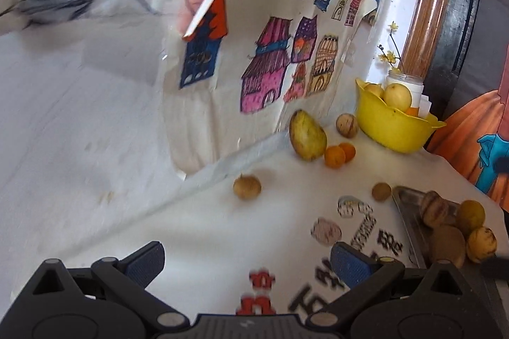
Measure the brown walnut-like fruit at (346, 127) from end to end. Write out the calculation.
True span ≈ 5.0 cm
Edge pixels: (342, 113), (350, 138)
Span in the image = √((350 - 342)² + (138 - 113)²) = 26 px
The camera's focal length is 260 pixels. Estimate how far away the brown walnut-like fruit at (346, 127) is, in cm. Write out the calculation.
Depth = focal length · true span / span in the image = 260 · 5.0 / 26 = 50.0 cm
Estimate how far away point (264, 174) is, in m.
0.324
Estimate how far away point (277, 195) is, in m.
0.298
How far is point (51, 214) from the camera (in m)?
0.151
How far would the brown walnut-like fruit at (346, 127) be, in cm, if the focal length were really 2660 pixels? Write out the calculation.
Depth = focal length · true span / span in the image = 2660 · 5.0 / 26 = 511.5 cm
